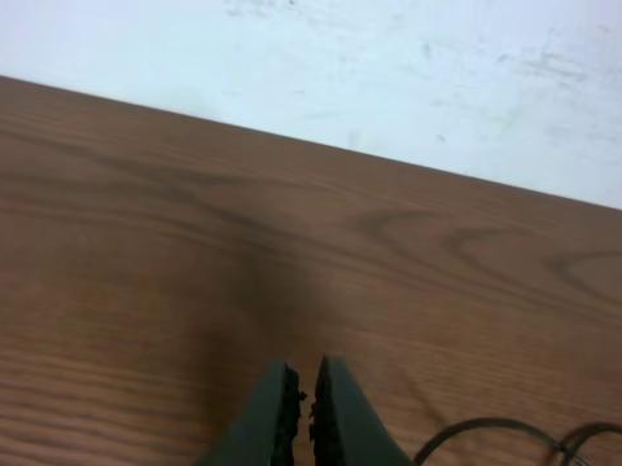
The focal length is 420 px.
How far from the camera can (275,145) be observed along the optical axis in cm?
45.1

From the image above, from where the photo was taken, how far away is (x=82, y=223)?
35.4 centimetres

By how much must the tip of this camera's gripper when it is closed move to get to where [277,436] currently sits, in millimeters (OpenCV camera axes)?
(-4, 1, -24)

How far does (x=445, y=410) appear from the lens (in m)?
0.32

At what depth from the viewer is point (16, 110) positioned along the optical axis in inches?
16.16

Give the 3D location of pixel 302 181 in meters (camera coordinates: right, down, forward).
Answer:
(-0.009, -0.052, 0.429)

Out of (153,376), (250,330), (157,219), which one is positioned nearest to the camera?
(153,376)

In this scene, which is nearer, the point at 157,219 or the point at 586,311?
the point at 157,219

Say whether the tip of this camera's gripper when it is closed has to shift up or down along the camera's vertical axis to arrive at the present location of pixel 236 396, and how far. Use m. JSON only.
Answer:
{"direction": "down", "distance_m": 0.083}

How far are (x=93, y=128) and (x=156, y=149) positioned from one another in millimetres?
66

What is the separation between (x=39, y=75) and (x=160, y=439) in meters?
0.38

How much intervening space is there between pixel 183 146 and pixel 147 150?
0.115 ft

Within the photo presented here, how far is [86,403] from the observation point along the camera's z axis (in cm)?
27.9

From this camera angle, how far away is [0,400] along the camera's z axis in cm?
27.0

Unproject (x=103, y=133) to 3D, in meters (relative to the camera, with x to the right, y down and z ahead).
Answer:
(-0.207, -0.099, 0.414)

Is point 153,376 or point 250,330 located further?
point 250,330

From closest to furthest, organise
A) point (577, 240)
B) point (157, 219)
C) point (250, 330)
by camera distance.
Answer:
1. point (250, 330)
2. point (157, 219)
3. point (577, 240)

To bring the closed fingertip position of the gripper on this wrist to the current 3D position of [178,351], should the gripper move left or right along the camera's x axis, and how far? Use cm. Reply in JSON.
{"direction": "left", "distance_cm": 9.7}

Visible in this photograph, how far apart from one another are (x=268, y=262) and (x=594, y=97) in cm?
33.7

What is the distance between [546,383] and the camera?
352 mm

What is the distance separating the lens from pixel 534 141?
0.44 m

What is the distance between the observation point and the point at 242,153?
436 millimetres

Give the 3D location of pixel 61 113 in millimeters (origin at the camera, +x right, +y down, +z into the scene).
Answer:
(-252, -121, 419)

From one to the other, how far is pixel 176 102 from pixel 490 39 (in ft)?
1.01

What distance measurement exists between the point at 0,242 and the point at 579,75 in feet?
1.68

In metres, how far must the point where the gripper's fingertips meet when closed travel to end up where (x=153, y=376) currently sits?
0.24

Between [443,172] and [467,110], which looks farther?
[443,172]
